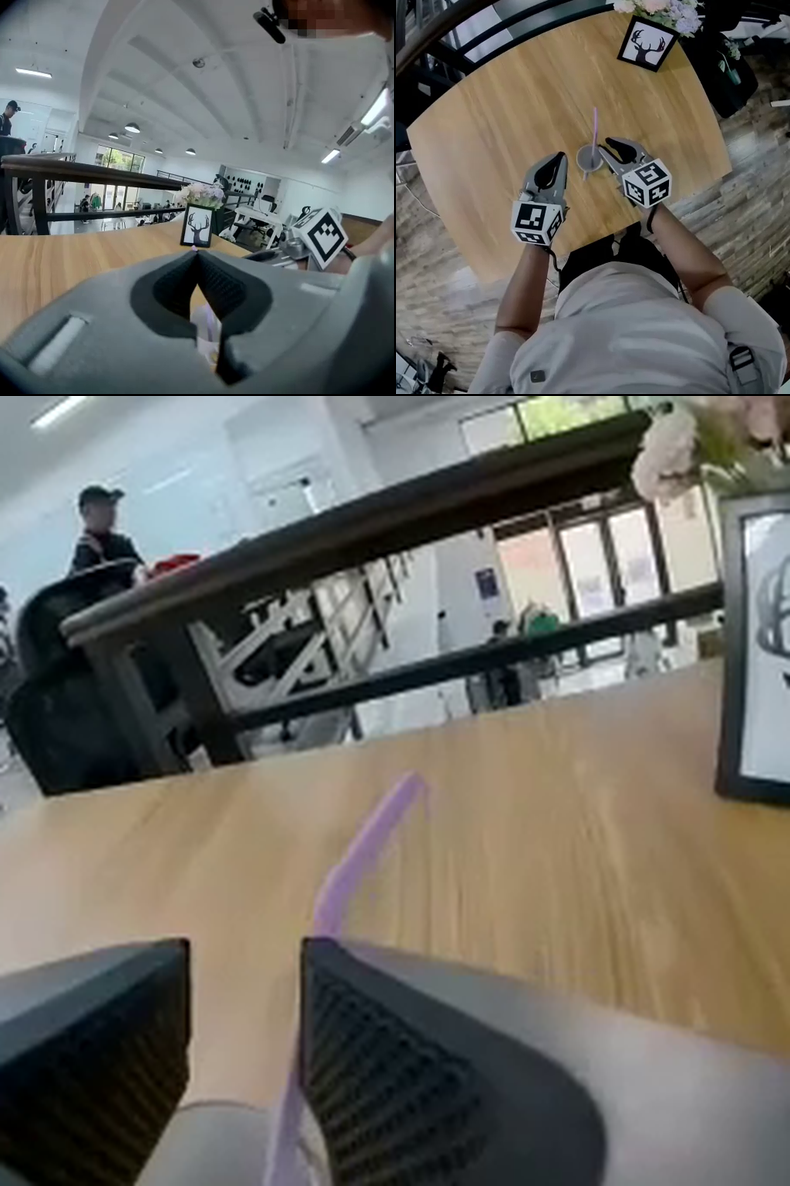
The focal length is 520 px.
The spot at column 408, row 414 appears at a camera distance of 617 centimeters.
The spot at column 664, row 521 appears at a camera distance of 695 centimeters.
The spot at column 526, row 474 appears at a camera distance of 54 centimeters.
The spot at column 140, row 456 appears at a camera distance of 435 centimeters.
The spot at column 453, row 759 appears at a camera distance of 53 centimeters.
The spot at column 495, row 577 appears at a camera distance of 778 centimeters.
